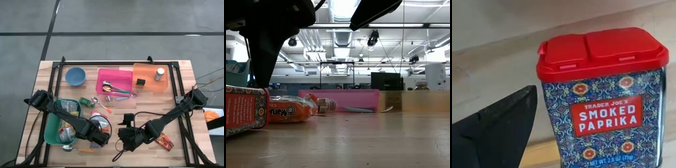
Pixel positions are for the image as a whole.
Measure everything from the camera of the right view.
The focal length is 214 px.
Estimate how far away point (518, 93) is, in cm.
9.4
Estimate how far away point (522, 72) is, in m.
0.145
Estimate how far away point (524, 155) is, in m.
0.167
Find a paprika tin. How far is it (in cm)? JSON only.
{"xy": [601, 99], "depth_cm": 10.9}
